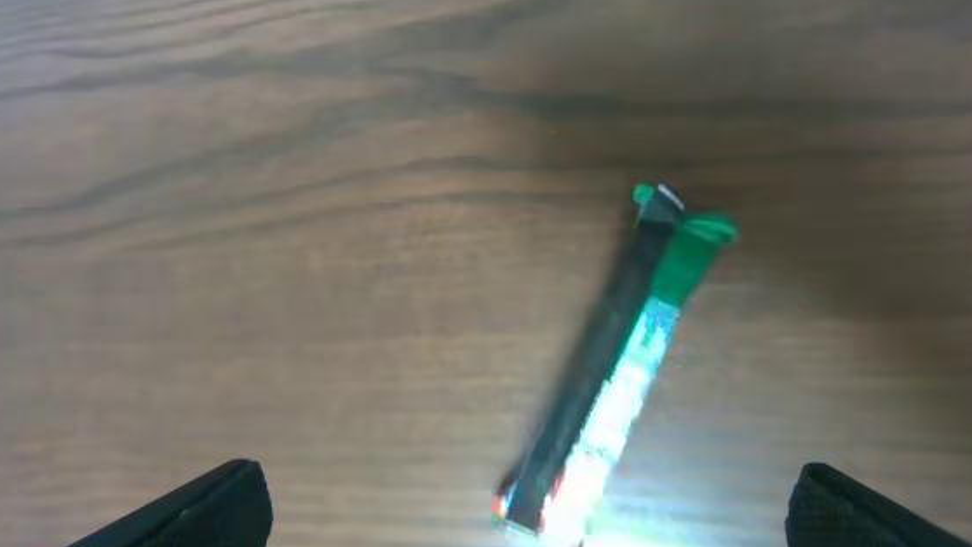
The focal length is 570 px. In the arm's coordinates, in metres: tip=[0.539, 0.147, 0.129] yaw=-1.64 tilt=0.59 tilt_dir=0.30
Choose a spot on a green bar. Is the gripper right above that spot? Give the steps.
Green bar: at (615, 364)
Spot straight below the gripper: (595, 408)
Offset right in the picture ≈ 0.007 m
Offset up in the picture ≈ 0.017 m
Picture right, in the arm's axes = (cos(yaw), sin(yaw)) = (cos(-1.64), sin(-1.64)) = (-0.069, -0.998)
Picture up, in the arm's axes = (-sin(yaw), cos(yaw)) = (0.998, -0.069)
Move = offset right · picture right + offset up · picture up = 0.007 · (-0.069, -0.998) + 0.017 · (0.998, -0.069) = (0.016, -0.008) m
Goal = tip + move = (0.539, 0.147) + (0.016, -0.008) = (0.555, 0.139) m
Distance to move = √(0.016² + (-0.008)²) = 0.018 m
Lined up (within 0.02 m)? 0.018 < 0.02, so yes
